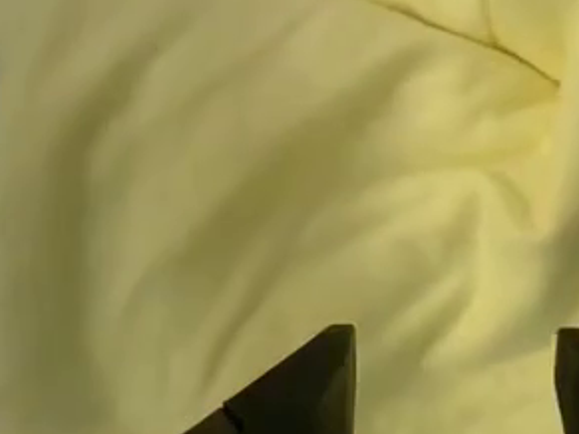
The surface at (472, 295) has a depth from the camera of 16 cm.
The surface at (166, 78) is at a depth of 18 cm.
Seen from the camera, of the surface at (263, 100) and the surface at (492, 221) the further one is the surface at (263, 100).
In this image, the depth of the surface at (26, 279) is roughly 18 cm.
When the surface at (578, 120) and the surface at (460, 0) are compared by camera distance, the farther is the surface at (460, 0).
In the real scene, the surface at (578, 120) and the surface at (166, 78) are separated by 11 cm, point to point.
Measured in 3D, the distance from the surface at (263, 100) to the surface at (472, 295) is 8 cm.
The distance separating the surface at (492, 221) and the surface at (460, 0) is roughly 6 cm.
